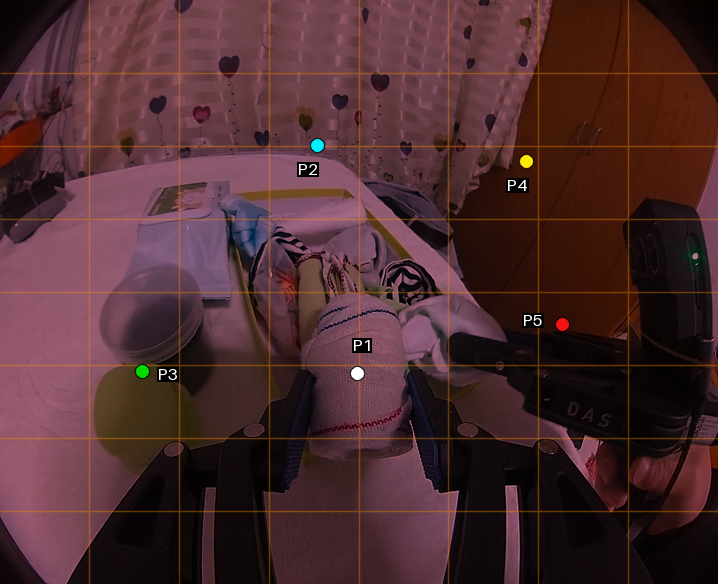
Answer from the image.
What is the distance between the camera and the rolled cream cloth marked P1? 102 millimetres.
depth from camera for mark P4 715 millimetres.
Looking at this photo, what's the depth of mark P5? 725 millimetres.
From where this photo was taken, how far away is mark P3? 98 millimetres.
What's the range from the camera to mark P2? 677 millimetres.
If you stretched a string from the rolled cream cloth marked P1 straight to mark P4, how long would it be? 981 millimetres.
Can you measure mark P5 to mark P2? 939 millimetres.
